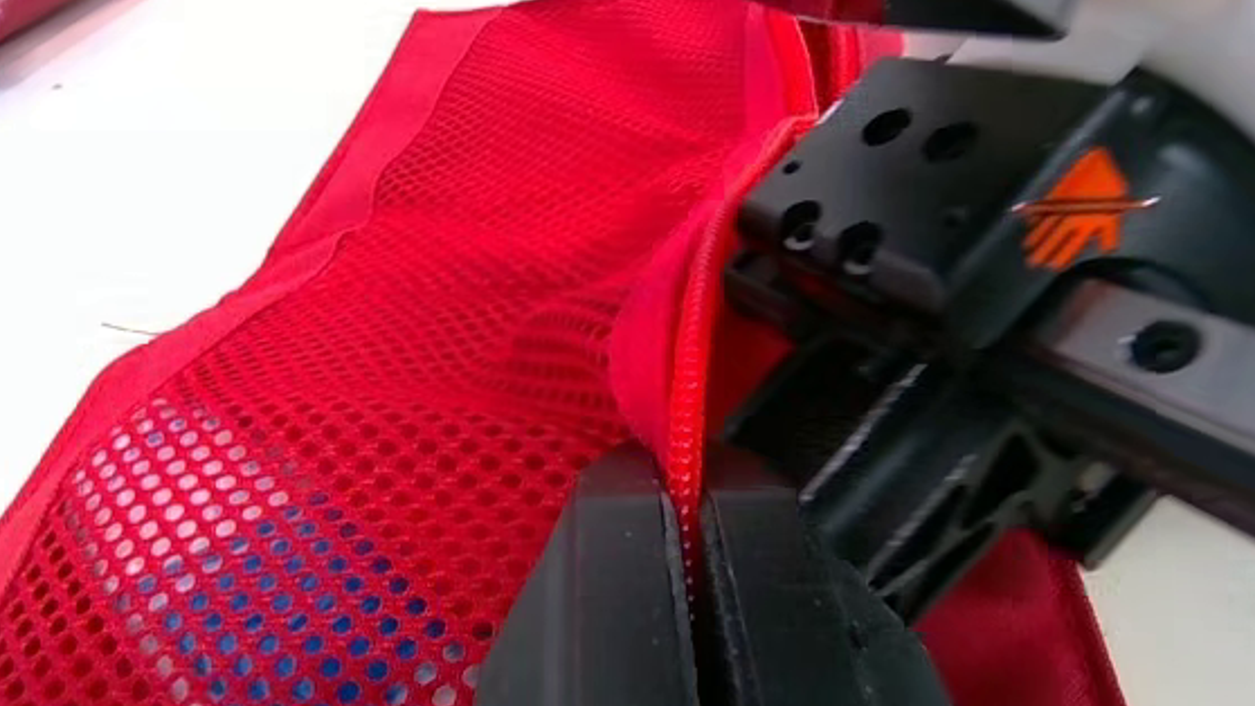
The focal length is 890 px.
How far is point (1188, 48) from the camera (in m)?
0.079
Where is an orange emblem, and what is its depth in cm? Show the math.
Position in the image: (1082, 212)
Endpoints: (1026, 259), (1125, 181)
Size in the image = √((1125 - 1026)² + (259 - 181)²) = 126 px
Actual size ≈ 1.2 cm
Depth = focal length · actual size / size in the image = 890 · 1.2 / 126 = 8.5 cm
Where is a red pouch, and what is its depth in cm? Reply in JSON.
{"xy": [183, 700], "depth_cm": 10.8}
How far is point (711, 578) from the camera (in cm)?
6.9
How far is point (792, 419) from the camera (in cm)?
10.7
